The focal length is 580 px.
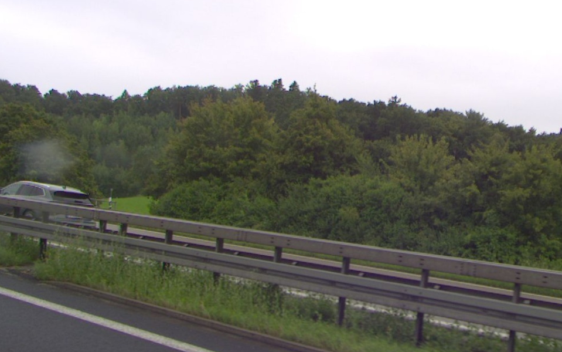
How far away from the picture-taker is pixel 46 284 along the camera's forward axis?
36.6 feet

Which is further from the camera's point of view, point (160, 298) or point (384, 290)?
point (160, 298)

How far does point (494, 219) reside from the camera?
79.2 feet

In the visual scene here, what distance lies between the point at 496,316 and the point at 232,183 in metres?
30.2

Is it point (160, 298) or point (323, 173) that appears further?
point (323, 173)

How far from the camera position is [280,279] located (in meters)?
8.73

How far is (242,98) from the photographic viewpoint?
3951 cm

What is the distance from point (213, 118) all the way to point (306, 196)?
10983 mm

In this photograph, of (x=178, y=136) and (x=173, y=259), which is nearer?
(x=173, y=259)

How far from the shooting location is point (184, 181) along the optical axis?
134 feet

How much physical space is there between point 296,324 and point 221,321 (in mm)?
1258

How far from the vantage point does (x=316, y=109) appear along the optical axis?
1318 inches

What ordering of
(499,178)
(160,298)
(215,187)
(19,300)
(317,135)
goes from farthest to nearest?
(215,187) > (317,135) > (499,178) > (160,298) > (19,300)

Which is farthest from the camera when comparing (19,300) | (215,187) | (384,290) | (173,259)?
(215,187)

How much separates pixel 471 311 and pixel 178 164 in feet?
120

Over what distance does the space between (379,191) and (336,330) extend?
20.4 m

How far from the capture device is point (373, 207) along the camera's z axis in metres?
28.3

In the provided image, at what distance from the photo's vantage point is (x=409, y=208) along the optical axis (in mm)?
27583

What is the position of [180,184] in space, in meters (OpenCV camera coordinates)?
(-6.44, 0.65, 40.51)

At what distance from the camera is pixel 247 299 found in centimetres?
883

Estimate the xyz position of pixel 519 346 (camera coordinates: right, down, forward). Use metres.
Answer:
(3.25, 2.23, 7.35)

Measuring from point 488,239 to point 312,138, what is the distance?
12.3 metres

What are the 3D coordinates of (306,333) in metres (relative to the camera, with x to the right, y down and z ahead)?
(0.33, 1.99, 7.55)
